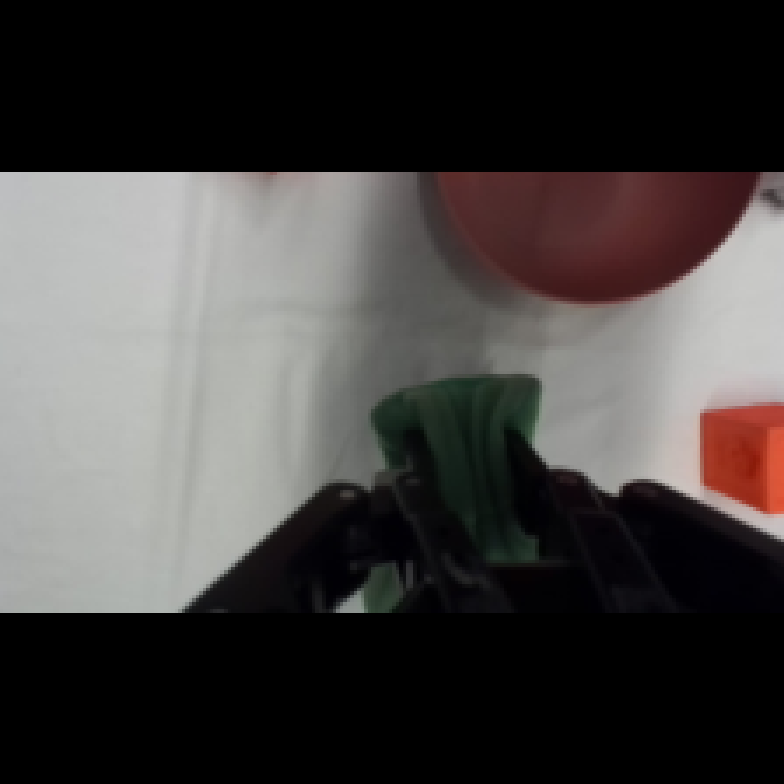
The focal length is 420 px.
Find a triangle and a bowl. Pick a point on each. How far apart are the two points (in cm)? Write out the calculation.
Triangle: at (743, 456), depth ≈ 26.7 cm
Bowl: at (586, 232), depth ≈ 27.3 cm
Offset in the image plane ≈ 17.4 cm
Depth offset = 27.3 − 26.7 = 0.6 cm
Straight-line distance = √(offset in the image plane² + depth offset²) = √(17.4² + 0.6²) = 17.4 cm
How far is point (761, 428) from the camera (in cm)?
25.5
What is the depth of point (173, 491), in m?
0.294
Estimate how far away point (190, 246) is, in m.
0.272
